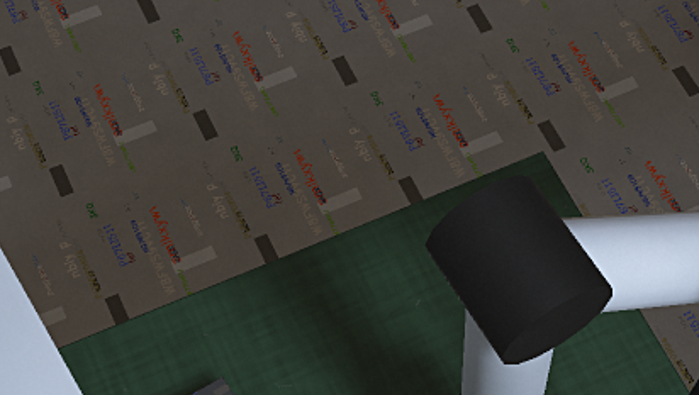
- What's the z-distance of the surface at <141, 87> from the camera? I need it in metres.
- 1.98 m.
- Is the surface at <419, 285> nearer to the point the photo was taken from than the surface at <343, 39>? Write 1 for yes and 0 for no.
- 1
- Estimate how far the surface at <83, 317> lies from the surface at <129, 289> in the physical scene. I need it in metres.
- 0.06 m.
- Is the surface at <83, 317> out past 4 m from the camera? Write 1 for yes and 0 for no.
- 0
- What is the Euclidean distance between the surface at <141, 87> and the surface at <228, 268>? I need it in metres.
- 0.28 m.
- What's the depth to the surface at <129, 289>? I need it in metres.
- 1.85 m.
